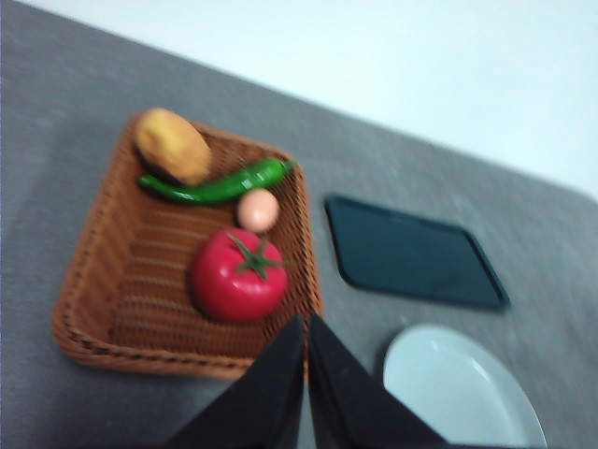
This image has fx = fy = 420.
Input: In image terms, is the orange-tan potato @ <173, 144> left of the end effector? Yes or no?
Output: yes
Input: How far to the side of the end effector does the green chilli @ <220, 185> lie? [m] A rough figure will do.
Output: left: 0.09 meters
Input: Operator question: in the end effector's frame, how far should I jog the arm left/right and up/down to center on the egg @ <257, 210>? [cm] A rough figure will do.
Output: left: 5 centimeters; down: 7 centimeters
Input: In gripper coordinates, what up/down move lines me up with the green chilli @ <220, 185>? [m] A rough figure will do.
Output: down: 0.05 meters
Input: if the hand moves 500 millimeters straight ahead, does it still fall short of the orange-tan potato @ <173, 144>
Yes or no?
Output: no
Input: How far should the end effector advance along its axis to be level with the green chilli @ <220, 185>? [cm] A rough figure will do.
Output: 34 centimeters
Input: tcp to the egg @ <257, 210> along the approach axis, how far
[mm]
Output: 315 millimeters
